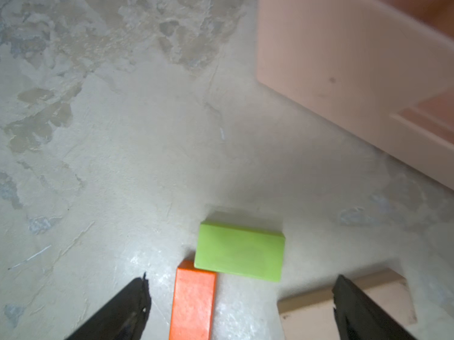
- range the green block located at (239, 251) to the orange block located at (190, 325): 62 mm
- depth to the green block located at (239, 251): 144 mm
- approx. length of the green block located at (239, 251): 61 mm
